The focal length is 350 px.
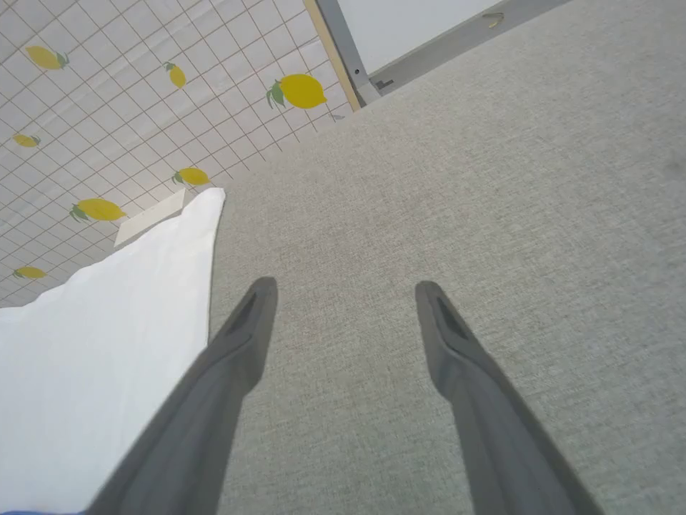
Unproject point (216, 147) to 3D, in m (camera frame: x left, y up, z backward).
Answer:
(0.299, 0.259, -0.816)

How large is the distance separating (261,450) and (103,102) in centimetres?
80.8

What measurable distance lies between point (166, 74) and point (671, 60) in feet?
2.517

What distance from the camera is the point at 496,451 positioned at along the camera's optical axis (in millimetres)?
62

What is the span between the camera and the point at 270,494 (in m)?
0.152

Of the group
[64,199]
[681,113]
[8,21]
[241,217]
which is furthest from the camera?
[64,199]

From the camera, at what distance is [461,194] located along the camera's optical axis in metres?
0.208

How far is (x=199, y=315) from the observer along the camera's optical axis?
23.8cm

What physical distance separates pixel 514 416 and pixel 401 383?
3.84 inches

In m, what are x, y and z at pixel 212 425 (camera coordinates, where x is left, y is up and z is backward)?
(0.025, -0.033, -0.067)

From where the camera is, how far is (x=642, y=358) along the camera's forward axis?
0.425 feet

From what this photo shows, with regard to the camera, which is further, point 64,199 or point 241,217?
point 64,199

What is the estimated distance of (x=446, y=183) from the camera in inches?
8.58

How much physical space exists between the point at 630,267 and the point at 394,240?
110mm

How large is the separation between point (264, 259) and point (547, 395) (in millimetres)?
181

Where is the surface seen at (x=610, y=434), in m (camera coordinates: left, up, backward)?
(-0.093, -0.062, -0.121)

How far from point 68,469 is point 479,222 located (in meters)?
0.288

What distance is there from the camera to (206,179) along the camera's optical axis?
86.6 centimetres

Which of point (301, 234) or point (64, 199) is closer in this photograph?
point (301, 234)

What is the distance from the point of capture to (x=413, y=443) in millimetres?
143

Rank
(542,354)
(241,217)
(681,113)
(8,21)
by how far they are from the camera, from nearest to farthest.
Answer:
(542,354) → (681,113) → (241,217) → (8,21)

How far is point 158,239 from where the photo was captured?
33.3 cm

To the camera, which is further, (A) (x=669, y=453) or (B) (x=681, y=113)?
(B) (x=681, y=113)
